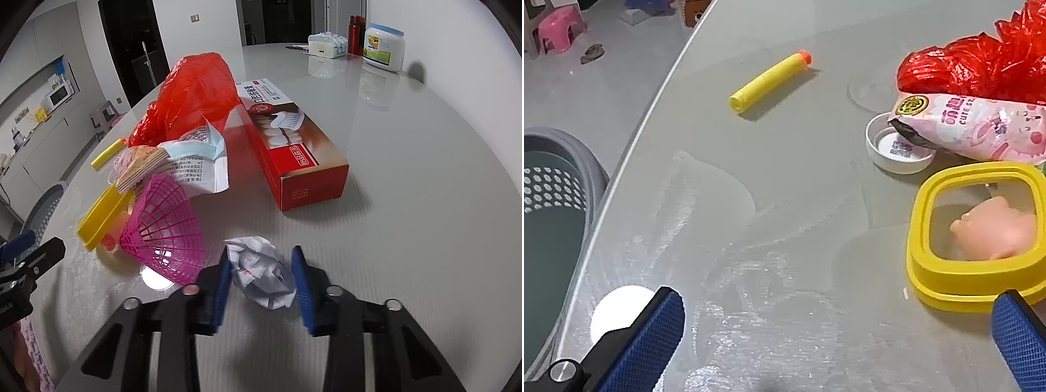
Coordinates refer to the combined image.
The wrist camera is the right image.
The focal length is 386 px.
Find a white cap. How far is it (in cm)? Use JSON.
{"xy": [898, 153], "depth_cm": 21.2}
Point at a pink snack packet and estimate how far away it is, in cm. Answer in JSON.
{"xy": [1008, 134], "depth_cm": 16.9}
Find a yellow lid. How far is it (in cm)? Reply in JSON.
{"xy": [986, 241], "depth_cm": 14.4}
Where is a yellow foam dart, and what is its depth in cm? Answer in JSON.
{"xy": [770, 84], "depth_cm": 24.1}
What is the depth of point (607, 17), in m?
2.010
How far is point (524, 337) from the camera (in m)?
0.305
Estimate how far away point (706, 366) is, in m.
0.137
